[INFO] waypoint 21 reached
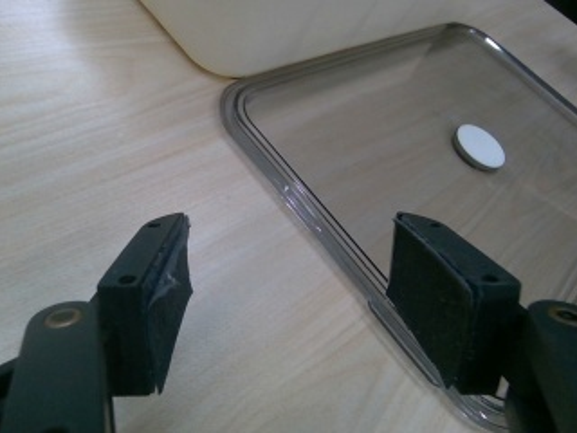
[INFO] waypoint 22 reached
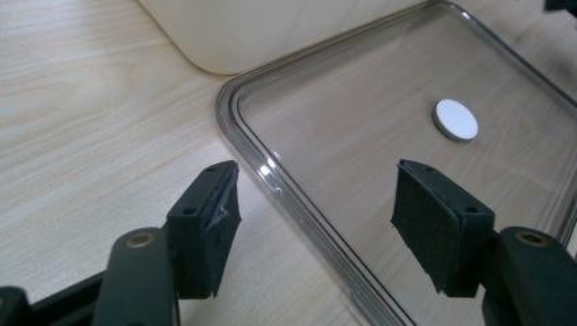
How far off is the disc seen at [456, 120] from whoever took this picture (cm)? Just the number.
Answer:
21.1
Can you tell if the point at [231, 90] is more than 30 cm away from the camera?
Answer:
Nope.
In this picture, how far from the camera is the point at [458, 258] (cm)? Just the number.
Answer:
7.1
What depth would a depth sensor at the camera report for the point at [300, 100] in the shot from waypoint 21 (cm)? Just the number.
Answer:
22.6
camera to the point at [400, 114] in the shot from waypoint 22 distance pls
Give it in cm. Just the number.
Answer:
20.7
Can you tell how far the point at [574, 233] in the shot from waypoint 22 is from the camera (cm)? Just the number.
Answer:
19.9
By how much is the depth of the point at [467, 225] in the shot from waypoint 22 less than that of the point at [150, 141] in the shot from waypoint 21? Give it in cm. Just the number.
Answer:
10.3
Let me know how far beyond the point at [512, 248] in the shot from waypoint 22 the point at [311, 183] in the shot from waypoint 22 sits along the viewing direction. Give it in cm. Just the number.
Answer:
9.9
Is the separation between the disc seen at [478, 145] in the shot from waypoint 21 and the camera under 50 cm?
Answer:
Yep.
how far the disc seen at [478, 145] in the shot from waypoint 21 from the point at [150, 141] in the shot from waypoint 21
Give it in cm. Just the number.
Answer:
20.3
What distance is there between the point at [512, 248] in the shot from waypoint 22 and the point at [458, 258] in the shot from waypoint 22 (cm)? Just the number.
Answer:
1.2
